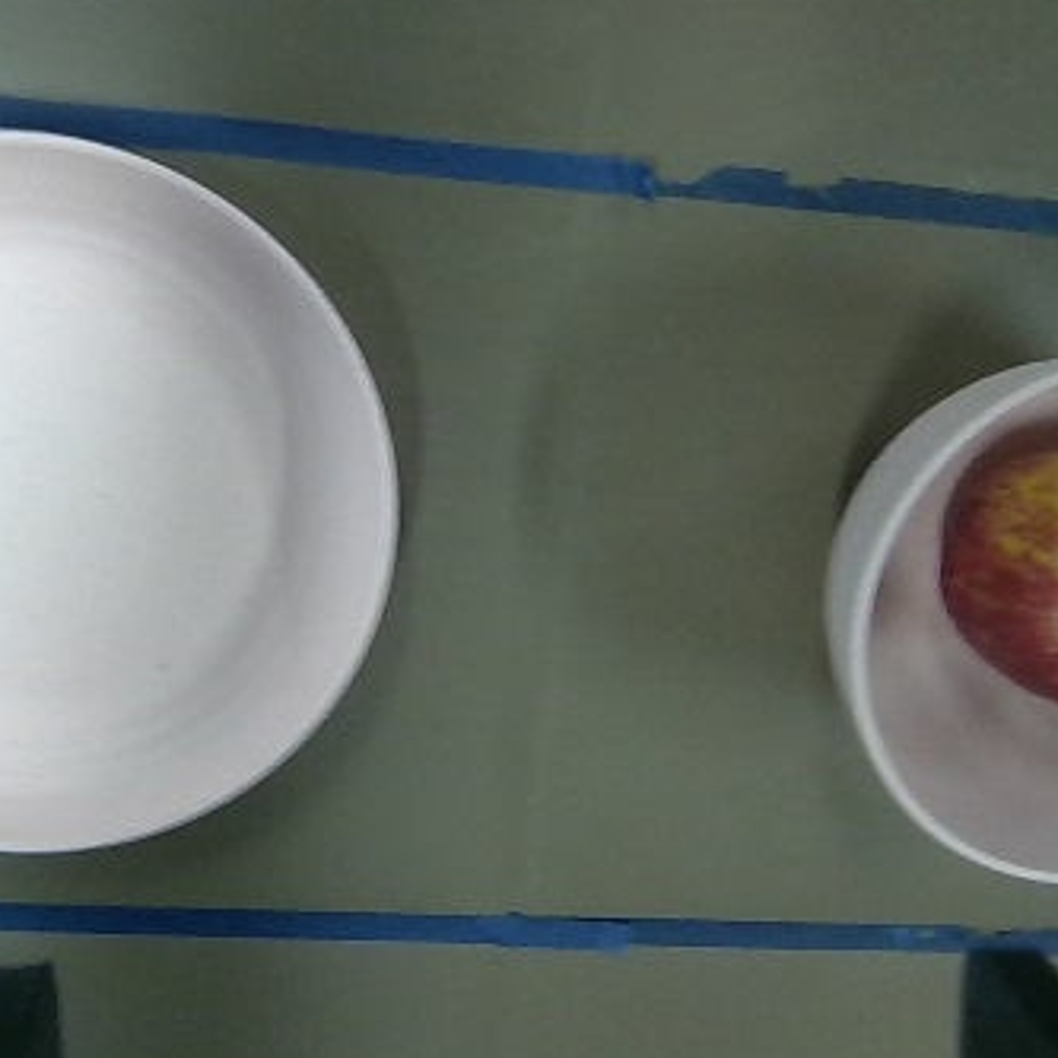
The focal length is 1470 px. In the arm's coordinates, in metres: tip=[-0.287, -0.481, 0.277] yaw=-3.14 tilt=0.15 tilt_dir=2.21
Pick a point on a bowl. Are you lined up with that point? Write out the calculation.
Bowl: at (1050, 792)
Where the gripper would land: (346, 467)
Gap right in the picture: about 0.211 m
Gap up in the picture: about -0.104 m
Picture right, in the arm's axes = (cos(yaw), sin(yaw)) = (cos(-3.14), sin(-3.14)) = (-1.000, -0.002)
Picture up, in the arm's axes = (-sin(yaw), cos(yaw)) = (0.002, -1.000)
Move = gap right * picture right + gap up * picture up = 0.211 * (-1.000, -0.002) + (-0.104) * (0.002, -1.000) = (-0.211, 0.104) m
Target = tip + move = (-0.287, -0.481) + (-0.211, 0.104) = (-0.498, -0.377) m
Distance to move = sqrt((-0.211)^2 + 0.104^2) = 0.235 m
Lined up (within 0.02 m)? 0.235 >= 0.02, so no
